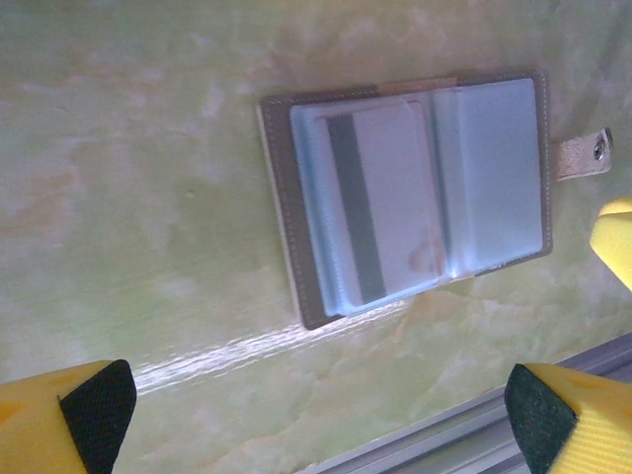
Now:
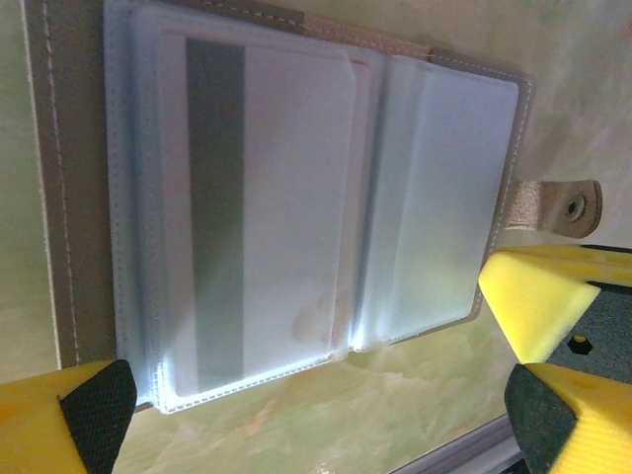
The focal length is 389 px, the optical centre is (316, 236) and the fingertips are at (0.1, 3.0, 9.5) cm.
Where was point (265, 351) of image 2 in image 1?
[396, 278]
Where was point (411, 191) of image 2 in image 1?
[468, 171]
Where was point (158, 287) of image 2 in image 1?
[332, 245]
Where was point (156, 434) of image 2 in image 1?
[339, 338]
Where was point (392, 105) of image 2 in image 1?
[439, 119]
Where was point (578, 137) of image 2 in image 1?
[610, 96]
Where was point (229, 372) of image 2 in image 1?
[378, 291]
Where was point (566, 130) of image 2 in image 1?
[595, 94]
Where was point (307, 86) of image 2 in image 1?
[387, 123]
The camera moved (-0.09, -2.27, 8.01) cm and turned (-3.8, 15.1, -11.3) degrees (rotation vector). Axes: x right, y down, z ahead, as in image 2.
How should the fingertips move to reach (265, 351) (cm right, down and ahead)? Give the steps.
In image 1: (396, 278)
Lens distortion: small
Without the rotation = (396, 278) rotated by (3.8, -15.1, 11.3) degrees = (286, 256)
Shift in y = 256 - 351 = -95 px
Pixels from centre = 256 - 236 = 20 px
Depth = (focal length × move down - pixels from centre × move ahead) / shift = (389 × (-2.27) - 20 × 8.01) / (-95) = (-883.03 - 160.2) / (-95) = -1043.23 / (-95) = 11.0 cm
Right of the camera = (x - centre x) × depth / focal length = (265 - 316) × 11.0 / 389 = -1.4 cm
Down from the camera = (y - centre y) × depth / focal length = (351 - 236) × 11.0 / 389 = 3.3 cm
From the fingertips = (right, down, depth) - fingertips = (-1.4, 3.3, 11.0) - (0.1, 3.0, 9.5) = (-1.5, 0.3, 1.5) cm
Between the fingers? maybe
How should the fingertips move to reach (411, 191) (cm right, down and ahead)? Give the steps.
In image 1: (468, 171)
Lens distortion: small
Without the rotation = (468, 171) rotated by (3.8, -15.1, 11.3) degrees = (372, 169)
Shift in x = 372 - 411 = -39 px
Pixels from centre = 372 - 316 = 56 px
Depth = (focal length × move right - pixels from centre × move ahead) / shift = (389 × (-0.09) - 56 × 8.01) / (-39) = (-35.01 - 448.56) / (-39) = -483.57 / (-39) = 12.4 cm
Right of the camera = (x - centre x) × depth / focal length = (411 - 316) × 12.4 / 389 = 3.0 cm
Down from the camera = (y - centre y) × depth / focal length = (191 - 236) × 12.4 / 389 = -1.4 cm
From the fingertips = (right, down, depth) - fingertips = (3.0, -1.4, 12.4) - (0.1, 3.0, 9.5) = (2.9, -4.4, 2.9) cm
Between the fingers? no
